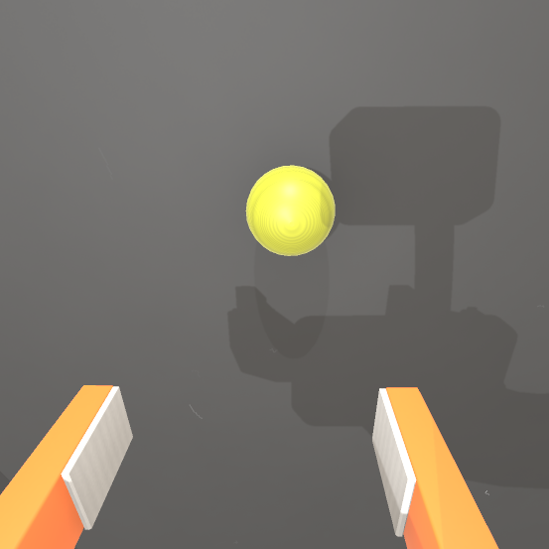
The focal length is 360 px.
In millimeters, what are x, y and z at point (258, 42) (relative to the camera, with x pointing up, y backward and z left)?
(96, -149, 7)

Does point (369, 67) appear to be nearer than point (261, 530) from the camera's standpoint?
Yes

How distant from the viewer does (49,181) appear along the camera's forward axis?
0.17m

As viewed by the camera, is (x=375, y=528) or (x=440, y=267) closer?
(x=440, y=267)

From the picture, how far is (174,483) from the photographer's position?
0.863 feet

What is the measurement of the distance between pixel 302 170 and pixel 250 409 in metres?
0.16

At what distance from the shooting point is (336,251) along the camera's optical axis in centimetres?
18.7

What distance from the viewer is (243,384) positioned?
0.736ft

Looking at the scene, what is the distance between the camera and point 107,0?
14.4 centimetres

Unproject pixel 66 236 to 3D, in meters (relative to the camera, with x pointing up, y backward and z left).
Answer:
(0.019, -0.185, 0.107)

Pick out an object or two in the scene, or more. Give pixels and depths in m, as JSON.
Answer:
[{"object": "ball", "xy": [290, 210], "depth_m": 0.140}]

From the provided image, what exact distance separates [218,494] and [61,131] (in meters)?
0.26

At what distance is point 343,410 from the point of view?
23.2 centimetres

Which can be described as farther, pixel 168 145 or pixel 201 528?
pixel 201 528

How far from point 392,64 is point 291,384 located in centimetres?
17.7

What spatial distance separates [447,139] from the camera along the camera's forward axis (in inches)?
6.46

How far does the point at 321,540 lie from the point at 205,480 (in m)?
0.11

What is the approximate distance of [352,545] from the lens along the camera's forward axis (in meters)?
0.29
